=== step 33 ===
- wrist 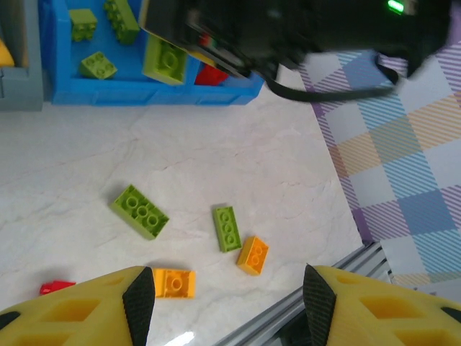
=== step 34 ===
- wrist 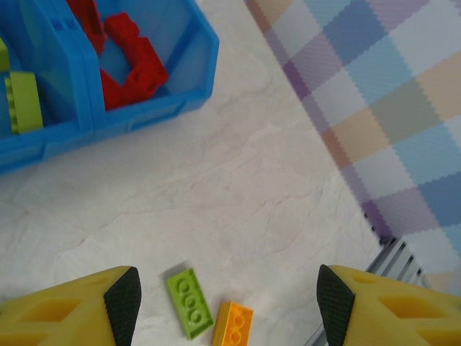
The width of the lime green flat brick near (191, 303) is 3 centimetres.
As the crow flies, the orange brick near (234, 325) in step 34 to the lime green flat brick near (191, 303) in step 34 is 5 centimetres.
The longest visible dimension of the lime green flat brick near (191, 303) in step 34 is 6 centimetres.
